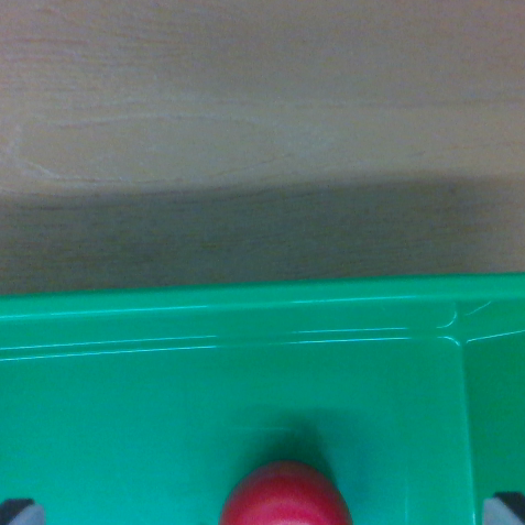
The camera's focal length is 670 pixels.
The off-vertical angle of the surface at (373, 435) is 89°.
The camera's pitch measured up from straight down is 5°.
